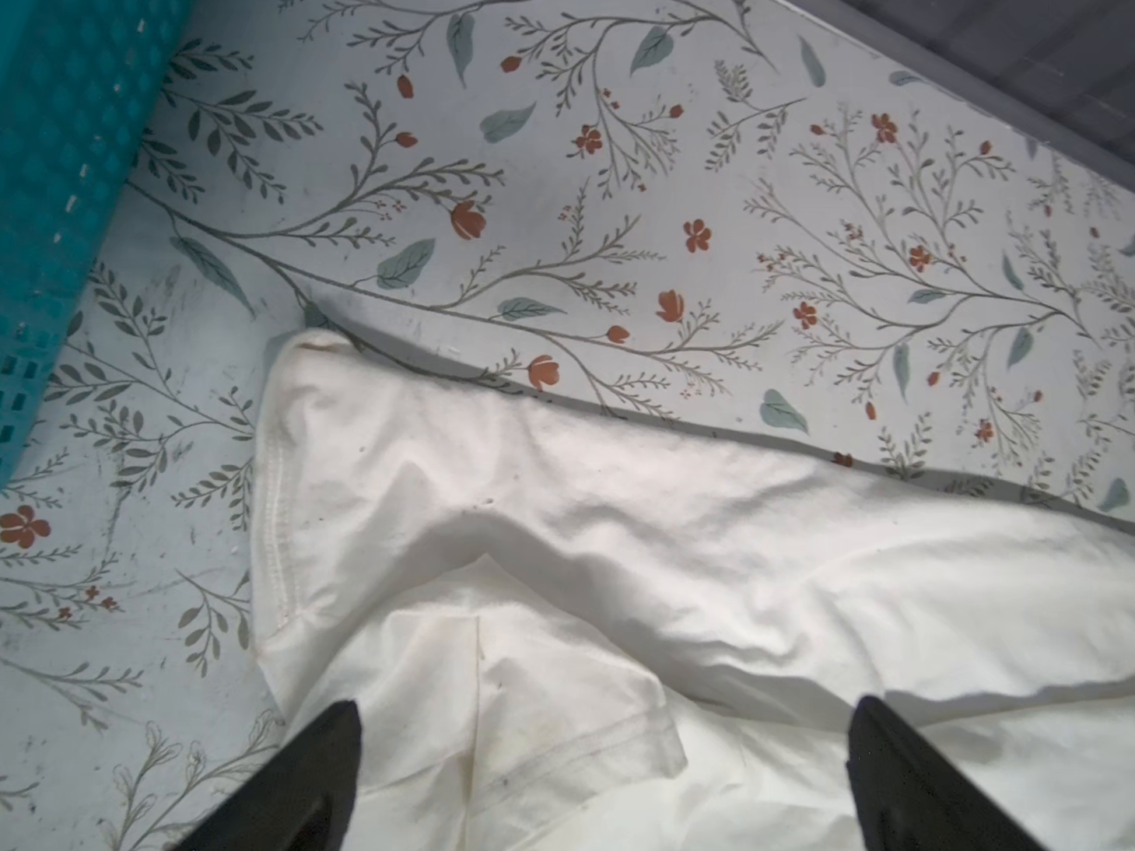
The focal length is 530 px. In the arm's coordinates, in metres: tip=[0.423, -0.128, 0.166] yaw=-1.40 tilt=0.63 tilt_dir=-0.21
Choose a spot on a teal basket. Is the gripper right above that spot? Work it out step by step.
Teal basket: at (7, 58)
Spot straight below the gripper: (510, 595)
Offset right in the image ~ -0.126 m
Offset up in the image ~ 0.132 m
Image right, in the arm's axes = (cos(yaw), sin(yaw)) = (cos(-1.40), sin(-1.40)) = (0.170, -0.985)
Image up, in the arm's axes = (-sin(yaw), cos(yaw)) = (0.985, 0.170)
Move = offset right * image right + offset up * image up = -0.126 * (0.170, -0.985) + 0.132 * (0.985, 0.170) = (0.109, 0.147) m
New position = tip + move = (0.423, -0.128) + (0.109, 0.147) = (0.532, 0.019) m
Length of the move = sqrt(0.109**2 + 0.147**2) = 0.183 m
Lined up (within 0.02 m)? 0.183 >= 0.02, so no
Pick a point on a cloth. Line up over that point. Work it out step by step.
Cloth: at (609, 710)
Spot straight below the gripper: (510, 595)
Offset right in the image ~ 0.041 m
Offset up in the image ~ -0.045 m
Image right, in the arm's axes = (cos(yaw), sin(yaw)) = (cos(-1.40), sin(-1.40)) = (0.170, -0.985)
Image up, in the arm's axes = (-sin(yaw), cos(yaw)) = (0.985, 0.170)
Move = offset right * image right + offset up * image up = 0.041 * (0.170, -0.985) + (-0.045) * (0.985, 0.170) = (-0.037, -0.048) m
New position = tip + move = (0.423, -0.128) + (-0.037, -0.048) = (0.386, -0.176) m
Length of the move = sqrt((-0.037)**2 + (-0.048)**2) = 0.061 m
Lined up to begin with (within 0.02 m)? 0.061 >= 0.02, so no
